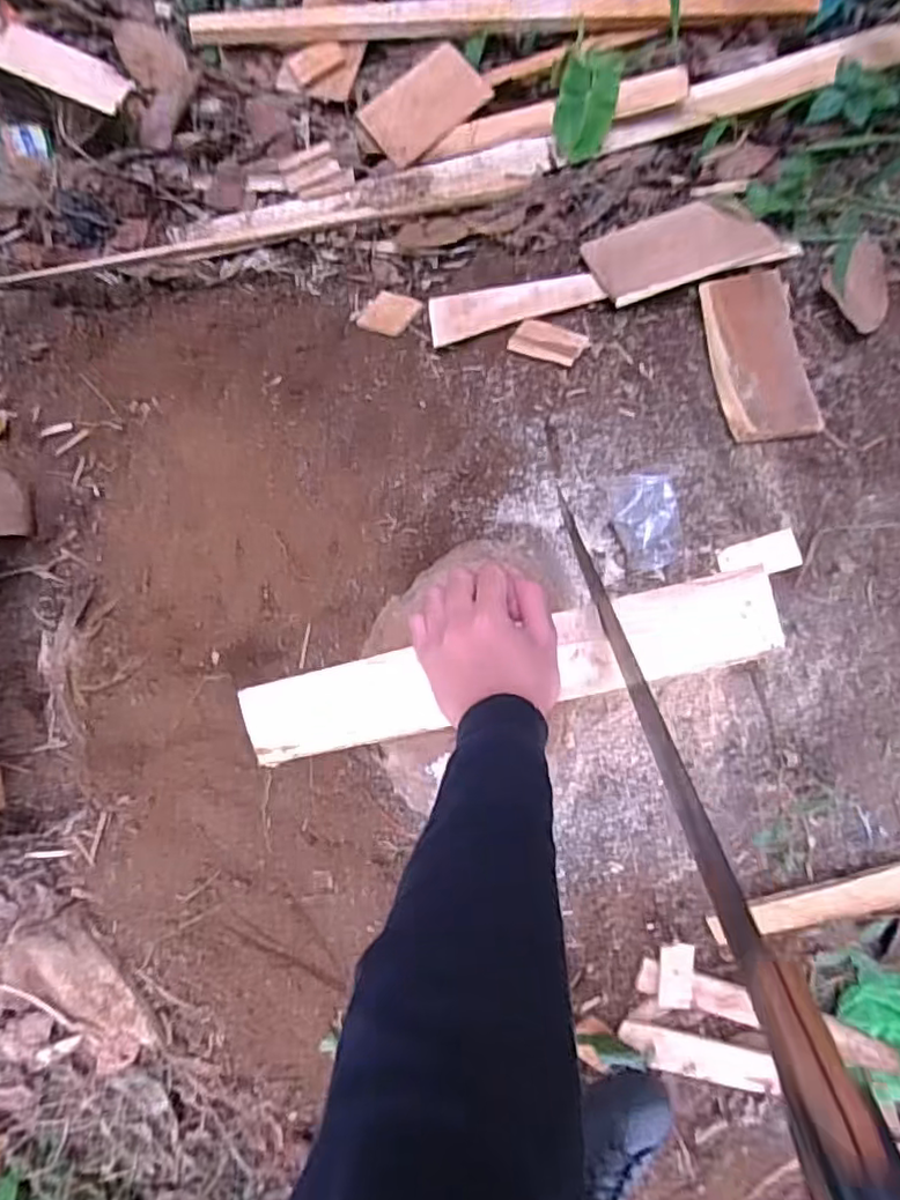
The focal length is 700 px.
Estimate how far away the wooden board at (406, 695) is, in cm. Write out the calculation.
Endpoints: (245, 727), (778, 609)
Physical size ≈ 40.4 cm
Apparent size = √((778 − 245)² + (727 − 609)²) = 546 px
Depth = focal length × physical size / apparent size = 700 × 40.4 / 546 = 51.8 cm
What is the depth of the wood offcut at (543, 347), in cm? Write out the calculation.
Endpoints: (513, 332), (583, 354)
Physical size ≈ 7.6 cm
Apparent size = √((583 − 513)² + (354 − 332)²) = 73 px
Depth = focal length × physical size / apparent size = 700 × 7.6 / 73 = 72.9 cm
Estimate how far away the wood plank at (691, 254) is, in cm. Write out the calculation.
Endpoints: (581, 255), (799, 247)
Physical size ≈ 23.7 cm
Apparent size = √((799 − 581)² + (255 − 247)²) = 218 px
Depth = focal length × physical size / apparent size = 700 × 23.7 / 218 = 76.1 cm
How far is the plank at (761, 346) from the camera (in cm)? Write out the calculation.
Endpoints: (734, 276), (779, 440)
Physical size ≈ 17.1 cm
Apparent size = √((779 − 734)² + (440 − 276)²) = 170 px
Depth = focal length × physical size / apparent size = 700 × 17.1 / 170 = 70.4 cm
